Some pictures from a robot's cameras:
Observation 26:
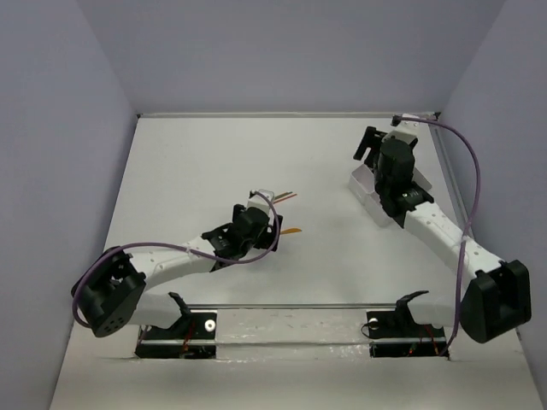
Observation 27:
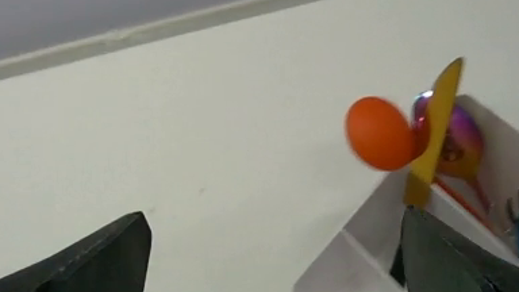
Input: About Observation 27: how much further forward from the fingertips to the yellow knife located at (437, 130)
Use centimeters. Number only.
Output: 11.0
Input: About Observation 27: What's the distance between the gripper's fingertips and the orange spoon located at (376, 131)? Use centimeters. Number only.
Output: 14.6
